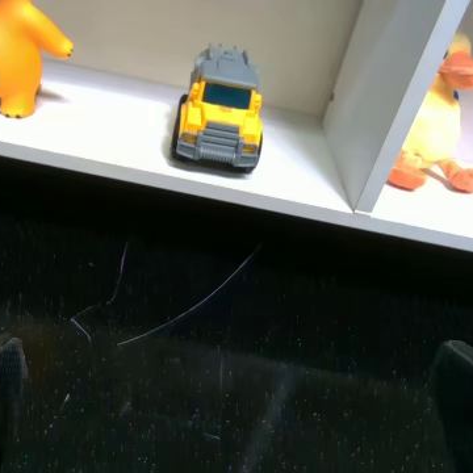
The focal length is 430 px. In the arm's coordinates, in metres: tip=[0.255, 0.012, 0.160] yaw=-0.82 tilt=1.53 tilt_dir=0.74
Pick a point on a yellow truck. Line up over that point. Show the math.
Yellow truck: pixel (218, 105)
Where the gripper would land: below the picture
Error right in the picture: about -0.005 m
Error up in the picture: about 0.233 m
Picture right, in the arm's axes = (cos(yaw), sin(yaw)) = (cos(-0.82), sin(-0.82)) = (0.682, -0.731)
Picture up, in the arm's axes = (-sin(yaw), cos(yaw)) = (0.731, 0.682)
Move = error right * picture right + error up * picture up = -0.005 * (0.682, -0.731) + 0.233 * (0.731, 0.682) = (0.167, 0.163) m
Target = tip + move = (0.255, 0.012) + (0.167, 0.163) = (0.422, 0.175) m
Length of the move = sqrt(0.167^2 + 0.163^2) = 0.233 m
Lined up already (within 0.02 m)? 0.233 >= 0.02, so no
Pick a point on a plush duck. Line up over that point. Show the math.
Plush duck: pixel (435, 121)
Where the gripper would land: below the picture
Error right in the picture: about 0.171 m
Error up in the picture: about 0.292 m
Picture right, in the arm's axes = (cos(yaw), sin(yaw)) = (cos(-0.82), sin(-0.82)) = (0.682, -0.731)
Picture up, in the arm's axes = (-sin(yaw), cos(yaw)) = (0.731, 0.682)
Move = error right * picture right + error up * picture up = 0.171 * (0.682, -0.731) + 0.292 * (0.731, 0.682) = (0.330, 0.074) m
Target = tip + move = (0.255, 0.012) + (0.330, 0.074) = (0.585, 0.086) m
Length of the move = sqrt(0.330^2 + 0.074^2) = 0.338 m
Lined up already (within 0.02 m)? 0.338 >= 0.02, so no
